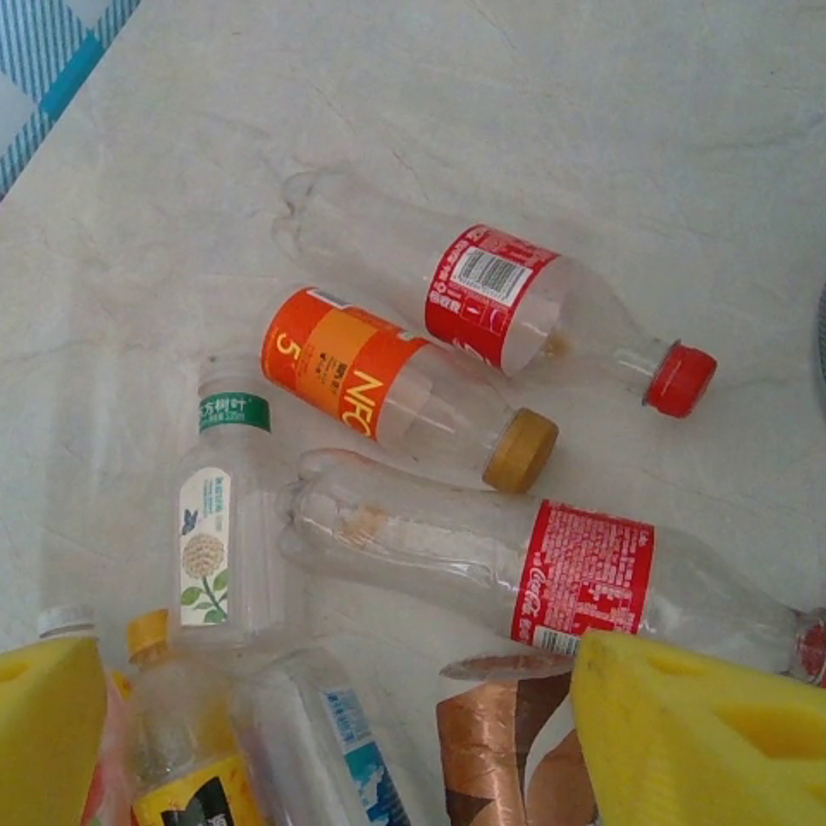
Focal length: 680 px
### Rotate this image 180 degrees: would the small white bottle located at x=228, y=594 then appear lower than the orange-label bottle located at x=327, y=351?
no

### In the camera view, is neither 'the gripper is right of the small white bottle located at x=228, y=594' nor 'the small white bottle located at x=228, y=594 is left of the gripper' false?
yes

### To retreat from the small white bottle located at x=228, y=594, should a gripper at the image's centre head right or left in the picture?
right

